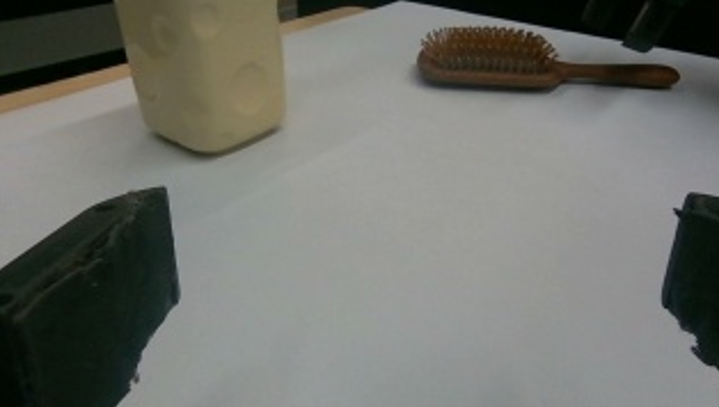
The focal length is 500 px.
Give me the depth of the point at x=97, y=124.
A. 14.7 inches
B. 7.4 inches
A
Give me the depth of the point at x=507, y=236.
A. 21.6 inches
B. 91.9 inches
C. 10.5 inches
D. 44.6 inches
C
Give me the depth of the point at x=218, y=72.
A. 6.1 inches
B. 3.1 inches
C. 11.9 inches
C
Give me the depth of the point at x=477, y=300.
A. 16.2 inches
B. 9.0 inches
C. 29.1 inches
B
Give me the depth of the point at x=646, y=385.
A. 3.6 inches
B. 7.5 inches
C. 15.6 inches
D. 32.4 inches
B
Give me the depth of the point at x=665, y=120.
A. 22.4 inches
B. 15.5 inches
B
